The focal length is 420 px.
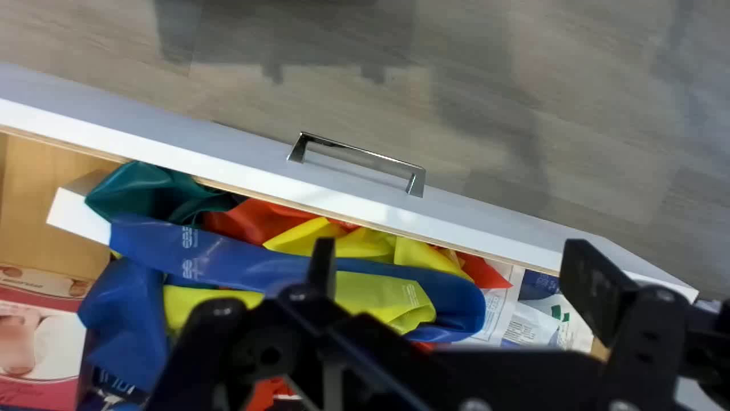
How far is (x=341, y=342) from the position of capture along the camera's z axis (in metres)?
0.089

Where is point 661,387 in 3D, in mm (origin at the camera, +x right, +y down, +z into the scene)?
(53, 32, 75)

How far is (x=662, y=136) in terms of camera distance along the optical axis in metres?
1.442

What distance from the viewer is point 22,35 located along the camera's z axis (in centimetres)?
115.7

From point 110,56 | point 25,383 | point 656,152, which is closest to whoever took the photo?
point 25,383

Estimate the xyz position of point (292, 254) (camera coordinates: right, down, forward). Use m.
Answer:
(-0.073, 0.046, 0.403)

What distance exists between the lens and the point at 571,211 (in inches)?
58.54

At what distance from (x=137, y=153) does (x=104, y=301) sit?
0.559 ft

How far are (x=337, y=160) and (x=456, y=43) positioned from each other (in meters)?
1.003

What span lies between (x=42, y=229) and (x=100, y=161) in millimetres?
104

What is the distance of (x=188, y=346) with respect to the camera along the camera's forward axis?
0.094m

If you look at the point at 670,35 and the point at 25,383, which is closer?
the point at 25,383

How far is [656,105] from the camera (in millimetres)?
1408

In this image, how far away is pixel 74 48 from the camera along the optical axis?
46.32 inches

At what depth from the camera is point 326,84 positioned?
1.275 m

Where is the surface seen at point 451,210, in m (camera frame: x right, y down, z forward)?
(0.087, 0.004, 0.431)

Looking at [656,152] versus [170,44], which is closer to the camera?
[170,44]

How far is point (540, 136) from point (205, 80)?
107.7 centimetres

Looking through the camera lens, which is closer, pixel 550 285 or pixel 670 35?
pixel 550 285

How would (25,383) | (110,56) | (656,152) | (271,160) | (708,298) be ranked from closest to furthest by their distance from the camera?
1. (271,160)
2. (25,383)
3. (110,56)
4. (656,152)
5. (708,298)

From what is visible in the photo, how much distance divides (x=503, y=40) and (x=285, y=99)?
69.5 centimetres

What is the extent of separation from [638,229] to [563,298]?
132.5cm

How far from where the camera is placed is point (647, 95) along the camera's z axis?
54.88 inches
